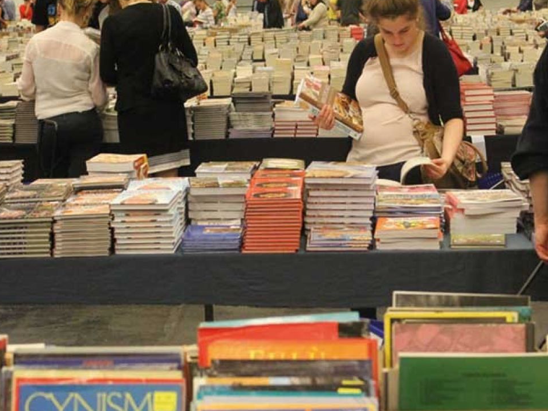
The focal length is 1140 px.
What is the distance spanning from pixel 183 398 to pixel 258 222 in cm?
186

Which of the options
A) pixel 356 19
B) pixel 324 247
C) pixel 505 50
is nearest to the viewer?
pixel 324 247

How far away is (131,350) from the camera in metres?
1.98

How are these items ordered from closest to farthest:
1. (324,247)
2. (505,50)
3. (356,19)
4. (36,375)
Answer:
1. (36,375)
2. (324,247)
3. (505,50)
4. (356,19)

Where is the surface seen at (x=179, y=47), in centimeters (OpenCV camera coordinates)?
(-45, -74, 538)

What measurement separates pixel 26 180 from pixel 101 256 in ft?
9.07

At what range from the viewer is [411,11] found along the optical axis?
3979 mm

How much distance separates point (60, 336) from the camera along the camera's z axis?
5.20m

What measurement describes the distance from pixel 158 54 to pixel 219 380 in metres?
3.57

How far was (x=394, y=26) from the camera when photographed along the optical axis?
401 cm

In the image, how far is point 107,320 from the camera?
216 inches

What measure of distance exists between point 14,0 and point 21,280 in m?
30.8

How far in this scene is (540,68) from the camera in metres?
2.99

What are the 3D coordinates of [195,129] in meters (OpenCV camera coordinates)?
(-0.43, -0.42, 6.26)

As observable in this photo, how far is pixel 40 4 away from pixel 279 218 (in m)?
3.43

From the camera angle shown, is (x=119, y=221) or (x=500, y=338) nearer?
(x=500, y=338)

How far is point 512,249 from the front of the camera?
368 cm

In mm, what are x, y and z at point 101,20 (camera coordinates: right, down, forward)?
(-950, -1019, 6269)

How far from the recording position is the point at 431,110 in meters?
4.18

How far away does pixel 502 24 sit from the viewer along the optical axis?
15751 millimetres

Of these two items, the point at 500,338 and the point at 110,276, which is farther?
the point at 110,276

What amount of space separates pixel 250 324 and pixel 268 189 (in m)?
1.72

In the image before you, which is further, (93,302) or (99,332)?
(99,332)
